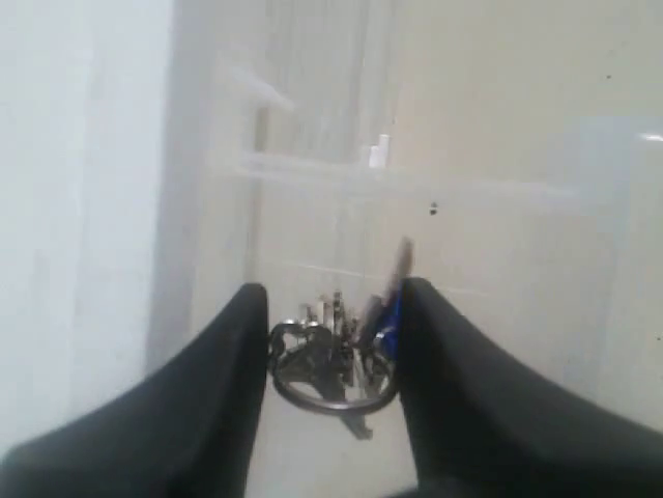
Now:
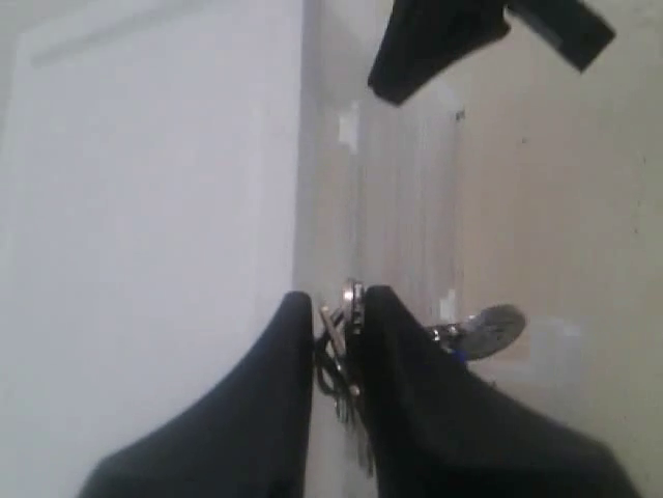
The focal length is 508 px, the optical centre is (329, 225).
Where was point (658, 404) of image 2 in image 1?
[613, 275]
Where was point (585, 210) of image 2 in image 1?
[558, 47]
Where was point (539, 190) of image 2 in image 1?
[504, 19]
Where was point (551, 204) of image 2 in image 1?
[517, 39]
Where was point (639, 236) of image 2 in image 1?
[617, 81]
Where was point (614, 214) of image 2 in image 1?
[591, 53]
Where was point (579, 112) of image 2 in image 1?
out of view
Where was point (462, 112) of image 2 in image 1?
out of view
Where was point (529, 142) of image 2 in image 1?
out of view
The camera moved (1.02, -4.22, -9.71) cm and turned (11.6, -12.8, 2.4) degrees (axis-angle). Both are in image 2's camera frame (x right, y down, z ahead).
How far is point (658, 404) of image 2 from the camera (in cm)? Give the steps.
Match in image 1: (613, 275)
Lens distortion: small
Corrected for the turn = (613, 275) rotated by (-11.6, 12.8, -2.4) degrees = (810, 384)
Disparity in x = 810 - 658 = 152 px
Pixels from centre = 810 - 329 = 481 px
Depth = (focal length * move right - pixels from centre * move ahead) / disparity = (508 * 1.02 - 481 * (-9.71)) / 152 = (518.16 - (-4670.51)) / 152 = 5188.67 / 152 = 34.1 cm
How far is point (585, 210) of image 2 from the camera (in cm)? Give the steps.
Match in image 1: (558, 47)
Lens distortion: small
Corrected for the turn = (558, 47) rotated by (-11.6, 12.8, -2.4) degrees = (688, 128)
Disparity in x = 688 - 585 = 103 px
Pixels from centre = 688 - 329 = 359 px
Depth = (focal length * move right - pixels from centre * move ahead) / disparity = (508 * 1.02 - 359 * (-9.71)) / 103 = (518.16 - (-3485.89)) / 103 = 4004.05 / 103 = 38.9 cm
